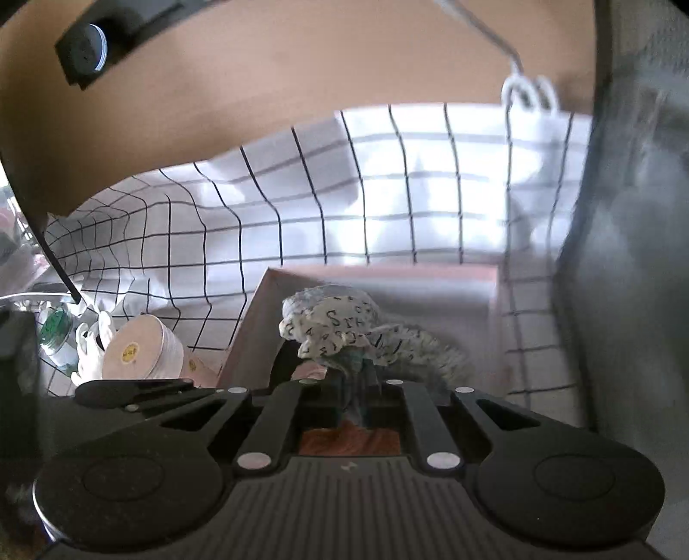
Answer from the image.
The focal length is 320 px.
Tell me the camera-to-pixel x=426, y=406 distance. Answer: Roughly 79 mm.
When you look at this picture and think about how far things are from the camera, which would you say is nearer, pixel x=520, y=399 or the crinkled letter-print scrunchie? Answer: The crinkled letter-print scrunchie.
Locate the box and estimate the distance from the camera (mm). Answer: x=379, y=272, 257 mm
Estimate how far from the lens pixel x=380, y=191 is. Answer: 298 mm.
